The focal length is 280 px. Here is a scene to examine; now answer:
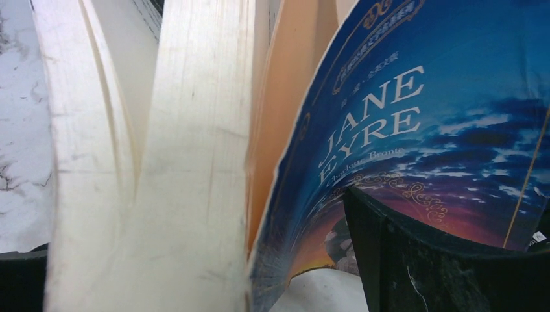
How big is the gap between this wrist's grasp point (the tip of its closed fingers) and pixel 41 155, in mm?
262

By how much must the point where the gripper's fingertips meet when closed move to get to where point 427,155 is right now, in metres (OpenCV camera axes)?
(0.089, -0.020, 0.002)

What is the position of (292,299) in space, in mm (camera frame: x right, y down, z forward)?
(13, 114, 225)

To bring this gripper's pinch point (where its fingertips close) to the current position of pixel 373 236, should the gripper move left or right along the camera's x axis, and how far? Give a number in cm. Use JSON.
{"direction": "right", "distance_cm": 4.3}

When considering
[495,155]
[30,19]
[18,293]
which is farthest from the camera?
[30,19]

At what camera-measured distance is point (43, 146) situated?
283 millimetres

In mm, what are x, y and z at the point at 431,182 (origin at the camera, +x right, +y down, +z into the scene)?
(89, 14, 161)

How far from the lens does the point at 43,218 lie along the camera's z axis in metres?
0.244

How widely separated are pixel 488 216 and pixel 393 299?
0.395 ft

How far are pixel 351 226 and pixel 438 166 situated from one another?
0.064 m

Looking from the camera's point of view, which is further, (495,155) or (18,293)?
(495,155)

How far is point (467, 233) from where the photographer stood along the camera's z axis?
174 mm

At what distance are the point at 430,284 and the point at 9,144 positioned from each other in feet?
1.238

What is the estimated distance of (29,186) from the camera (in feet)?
0.850

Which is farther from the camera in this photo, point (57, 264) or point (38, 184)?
point (38, 184)

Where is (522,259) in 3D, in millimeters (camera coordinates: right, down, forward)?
(38, 16, 43)

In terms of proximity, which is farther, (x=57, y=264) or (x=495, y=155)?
(x=495, y=155)

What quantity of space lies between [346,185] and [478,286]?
0.096 m

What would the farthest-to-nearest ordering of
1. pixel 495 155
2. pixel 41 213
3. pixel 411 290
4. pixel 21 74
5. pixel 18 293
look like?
pixel 21 74, pixel 41 213, pixel 495 155, pixel 411 290, pixel 18 293

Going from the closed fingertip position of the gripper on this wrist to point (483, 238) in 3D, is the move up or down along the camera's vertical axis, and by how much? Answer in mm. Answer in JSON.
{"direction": "down", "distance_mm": 32}

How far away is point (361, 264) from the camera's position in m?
0.121

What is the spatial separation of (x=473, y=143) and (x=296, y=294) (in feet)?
0.551

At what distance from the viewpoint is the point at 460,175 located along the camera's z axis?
158 millimetres

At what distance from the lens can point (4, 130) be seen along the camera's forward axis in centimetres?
29.0

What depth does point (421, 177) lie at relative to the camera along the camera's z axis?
0.159 meters

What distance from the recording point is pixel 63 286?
0.062m

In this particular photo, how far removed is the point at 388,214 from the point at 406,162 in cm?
6.2
